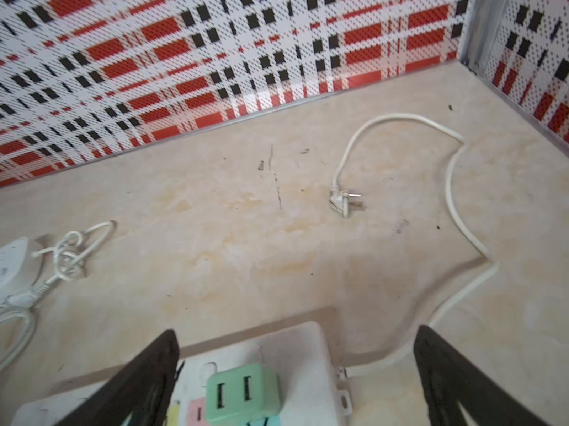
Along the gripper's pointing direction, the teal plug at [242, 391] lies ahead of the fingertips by 24 mm.
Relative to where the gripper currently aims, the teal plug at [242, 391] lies 32 mm left and 76 mm down.
